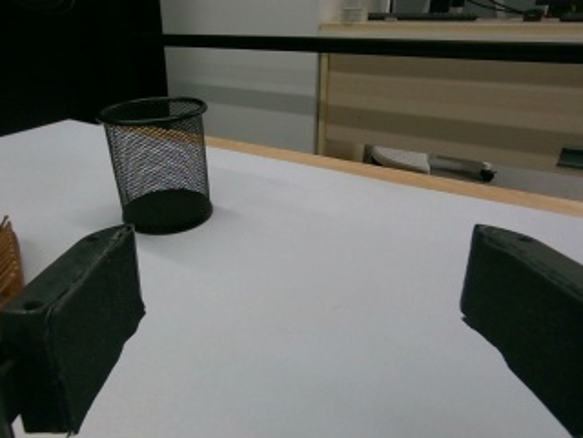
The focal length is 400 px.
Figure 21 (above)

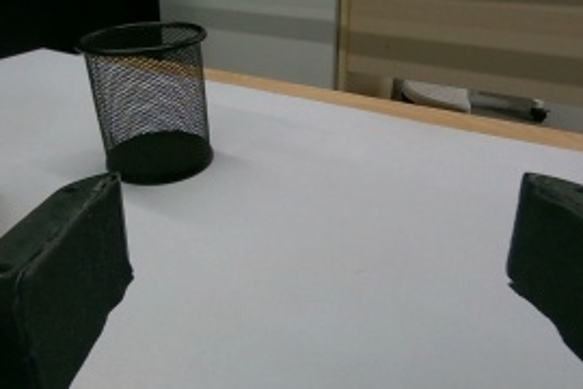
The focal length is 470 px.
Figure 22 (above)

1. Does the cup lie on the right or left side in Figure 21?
left
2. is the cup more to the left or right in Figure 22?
left
